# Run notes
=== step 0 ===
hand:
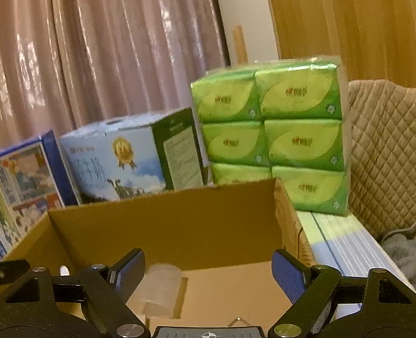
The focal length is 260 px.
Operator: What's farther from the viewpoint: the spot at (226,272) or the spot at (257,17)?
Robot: the spot at (257,17)
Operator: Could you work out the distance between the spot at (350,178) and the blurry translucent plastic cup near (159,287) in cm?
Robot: approximately 35.2 cm
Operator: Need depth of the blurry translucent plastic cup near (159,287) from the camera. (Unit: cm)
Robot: approximately 31.4 cm
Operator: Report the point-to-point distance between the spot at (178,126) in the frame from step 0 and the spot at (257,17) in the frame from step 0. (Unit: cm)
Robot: approximately 40.9 cm
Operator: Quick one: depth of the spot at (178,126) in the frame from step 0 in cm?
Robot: approximately 44.4 cm
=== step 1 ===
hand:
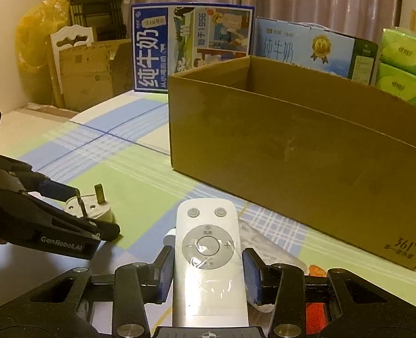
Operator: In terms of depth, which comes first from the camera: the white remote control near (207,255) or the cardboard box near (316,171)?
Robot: the white remote control
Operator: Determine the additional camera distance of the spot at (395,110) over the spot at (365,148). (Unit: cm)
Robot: approximately 12.9 cm
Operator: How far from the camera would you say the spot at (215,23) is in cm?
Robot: approximately 51.4 cm
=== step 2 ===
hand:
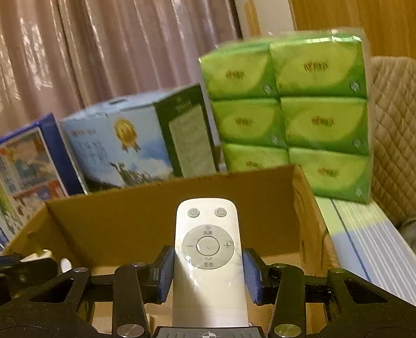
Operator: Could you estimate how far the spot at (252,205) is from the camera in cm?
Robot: approximately 28.8 cm
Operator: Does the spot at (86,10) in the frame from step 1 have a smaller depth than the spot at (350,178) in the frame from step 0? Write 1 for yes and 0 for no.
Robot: 0
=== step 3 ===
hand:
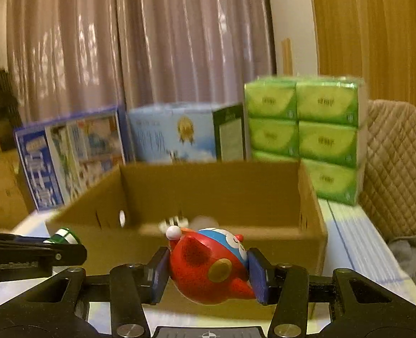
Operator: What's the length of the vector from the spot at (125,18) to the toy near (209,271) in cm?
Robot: approximately 156.5 cm
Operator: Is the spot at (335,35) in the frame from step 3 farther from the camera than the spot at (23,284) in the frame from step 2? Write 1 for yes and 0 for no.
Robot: 1
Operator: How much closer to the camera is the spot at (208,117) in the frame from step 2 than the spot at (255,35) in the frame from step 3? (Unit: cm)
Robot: 86.7 cm
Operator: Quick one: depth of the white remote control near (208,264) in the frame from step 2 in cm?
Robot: approximately 12.8 cm
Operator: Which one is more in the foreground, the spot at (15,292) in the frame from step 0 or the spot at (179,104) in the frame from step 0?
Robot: the spot at (15,292) in the frame from step 0
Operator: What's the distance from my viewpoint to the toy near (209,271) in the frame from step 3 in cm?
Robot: approximately 11.2 cm
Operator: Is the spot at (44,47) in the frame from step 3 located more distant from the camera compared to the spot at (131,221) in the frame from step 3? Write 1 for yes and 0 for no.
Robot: 1
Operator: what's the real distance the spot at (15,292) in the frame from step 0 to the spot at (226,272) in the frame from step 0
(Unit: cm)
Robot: approximately 31.8 cm
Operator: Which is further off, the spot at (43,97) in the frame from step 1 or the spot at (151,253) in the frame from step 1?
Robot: the spot at (43,97) in the frame from step 1
